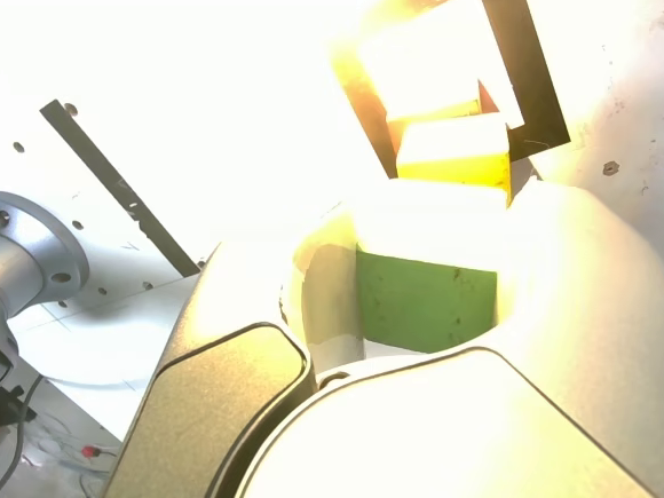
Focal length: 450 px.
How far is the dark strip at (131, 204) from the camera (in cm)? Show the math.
True span ≈ 15.0 cm
Edges: (47, 104), (191, 275)
Apparent span = √((191 − 47)² + (275 − 104)²) = 224 px
Distance = focal length × true span ÷ apparent span = 450 × 15.0 ÷ 224 = 30.1 cm
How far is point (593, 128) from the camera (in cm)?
22.3
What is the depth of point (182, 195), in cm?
30.4
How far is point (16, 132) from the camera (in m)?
0.304
